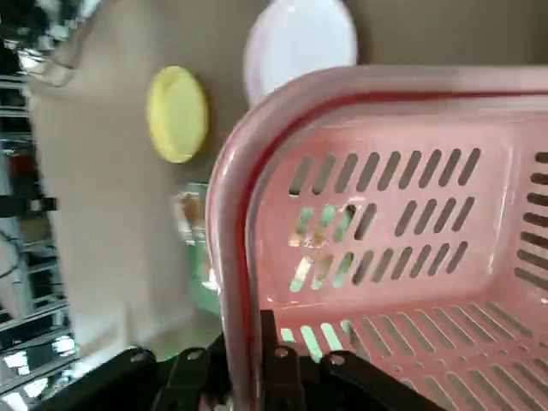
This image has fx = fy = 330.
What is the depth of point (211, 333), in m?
0.71
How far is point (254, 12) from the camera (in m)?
0.49
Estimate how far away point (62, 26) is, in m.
0.96
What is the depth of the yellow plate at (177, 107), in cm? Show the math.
Real size ≈ 18.0 cm
Edges: (177, 67), (177, 162)
Size in pixels = 162 − 67 = 95 px
Depth = focal length × real size ÷ size in pixels = 330 × 18.0 ÷ 95 = 62.5 cm
